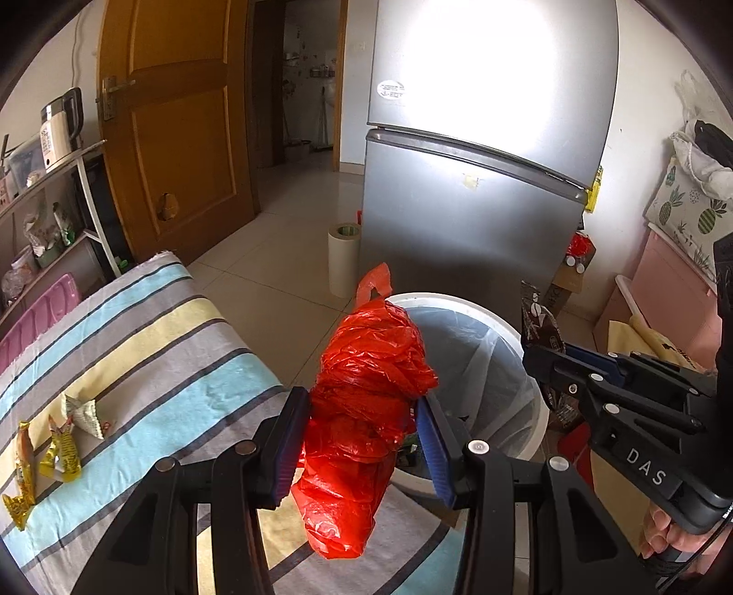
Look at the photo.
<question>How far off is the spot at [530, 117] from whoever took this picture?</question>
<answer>That's 33.9 centimetres.</answer>
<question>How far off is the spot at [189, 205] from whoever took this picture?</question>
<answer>That's 102.4 centimetres.</answer>
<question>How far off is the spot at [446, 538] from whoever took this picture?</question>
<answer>That's 12.9 centimetres.</answer>
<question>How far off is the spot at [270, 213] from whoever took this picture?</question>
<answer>That's 156.9 centimetres.</answer>
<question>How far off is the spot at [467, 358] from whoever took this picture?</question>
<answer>That's 36.7 centimetres.</answer>
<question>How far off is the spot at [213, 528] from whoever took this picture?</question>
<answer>That's 4.2 centimetres.</answer>
